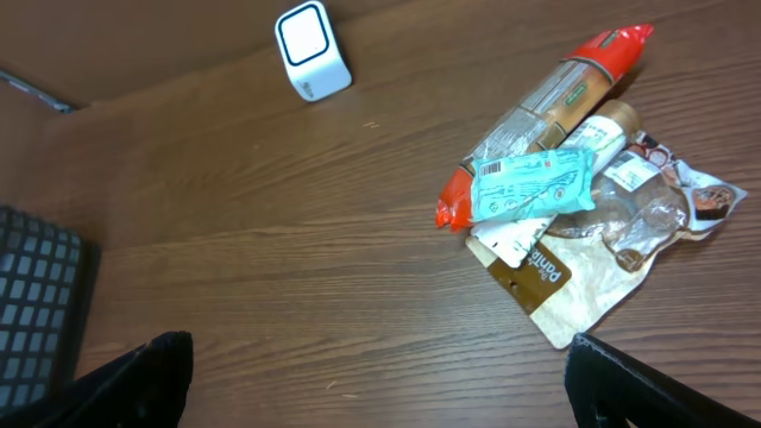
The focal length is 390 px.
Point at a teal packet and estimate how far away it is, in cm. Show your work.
Pixel: (529, 186)
Edges: (471, 191), (591, 179)
Size in pixels = √((591 - 471)² + (191 - 179)²) = 121 px
Physical size ≈ 11.7 cm
Depth = focal length · physical size / size in pixels = 390 · 11.7 / 121 = 37.7 cm
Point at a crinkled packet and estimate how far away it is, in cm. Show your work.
Pixel: (664, 202)
Edges: (513, 295), (683, 161)
Size in pixels = √((683 - 513)² + (295 - 161)²) = 216 px
Physical size ≈ 22.1 cm
Depth = focal length · physical size / size in pixels = 390 · 22.1 / 216 = 39.9 cm
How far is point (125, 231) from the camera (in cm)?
71.0
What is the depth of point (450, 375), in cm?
42.6
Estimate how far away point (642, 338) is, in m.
0.372
